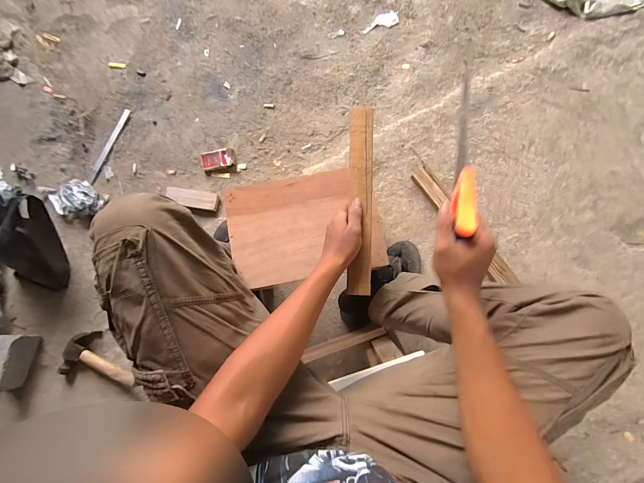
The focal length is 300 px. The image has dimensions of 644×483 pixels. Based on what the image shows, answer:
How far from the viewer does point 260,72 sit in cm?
95.3

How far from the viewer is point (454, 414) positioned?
0.389 m

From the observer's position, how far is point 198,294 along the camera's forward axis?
369 millimetres

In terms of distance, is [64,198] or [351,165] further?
[64,198]

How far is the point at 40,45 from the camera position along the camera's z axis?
1005mm

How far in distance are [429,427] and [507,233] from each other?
62.0cm

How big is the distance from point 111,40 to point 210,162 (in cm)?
59.2

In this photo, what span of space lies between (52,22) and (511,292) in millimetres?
1601

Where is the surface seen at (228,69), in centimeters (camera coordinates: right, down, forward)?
(-30.3, -55.7, 96.0)

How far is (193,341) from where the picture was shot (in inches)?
14.00

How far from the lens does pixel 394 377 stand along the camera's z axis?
0.469 meters

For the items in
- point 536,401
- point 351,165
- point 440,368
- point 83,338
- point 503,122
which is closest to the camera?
point 536,401

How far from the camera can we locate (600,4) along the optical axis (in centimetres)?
86.8

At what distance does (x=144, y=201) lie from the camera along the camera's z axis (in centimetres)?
36.0

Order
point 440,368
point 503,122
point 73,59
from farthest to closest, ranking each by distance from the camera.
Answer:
point 73,59 → point 503,122 → point 440,368

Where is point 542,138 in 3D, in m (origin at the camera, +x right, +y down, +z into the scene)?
(0.619, -0.288, 0.835)

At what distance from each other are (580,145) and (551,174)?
0.112 meters

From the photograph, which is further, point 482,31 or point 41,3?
point 41,3

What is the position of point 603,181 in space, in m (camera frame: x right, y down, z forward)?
(0.763, -0.162, 0.806)

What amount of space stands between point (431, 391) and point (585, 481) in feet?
2.157

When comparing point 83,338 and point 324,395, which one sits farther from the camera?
point 83,338

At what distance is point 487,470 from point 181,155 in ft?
3.261

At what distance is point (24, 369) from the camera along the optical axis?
77.5 centimetres
